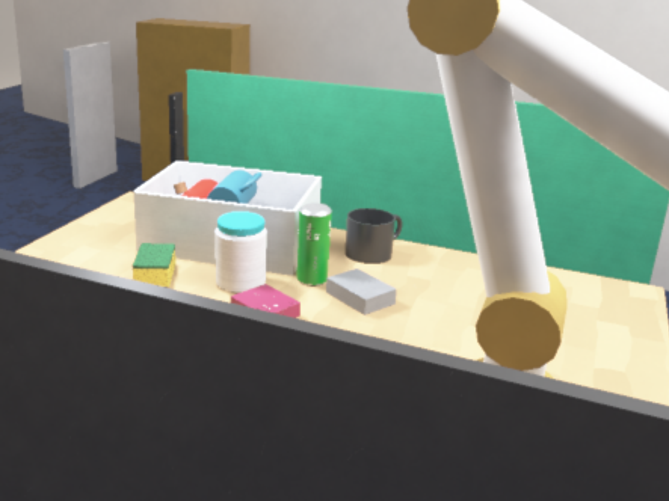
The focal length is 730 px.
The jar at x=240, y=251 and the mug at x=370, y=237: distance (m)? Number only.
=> 0.26
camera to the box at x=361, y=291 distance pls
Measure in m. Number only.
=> 1.18
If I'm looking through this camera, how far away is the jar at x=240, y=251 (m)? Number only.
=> 1.17
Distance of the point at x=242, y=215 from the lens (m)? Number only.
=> 1.22
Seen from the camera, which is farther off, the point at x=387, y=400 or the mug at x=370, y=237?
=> mug at x=370, y=237
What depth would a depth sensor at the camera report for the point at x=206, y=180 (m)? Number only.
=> 1.41
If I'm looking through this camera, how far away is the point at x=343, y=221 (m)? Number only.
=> 1.81
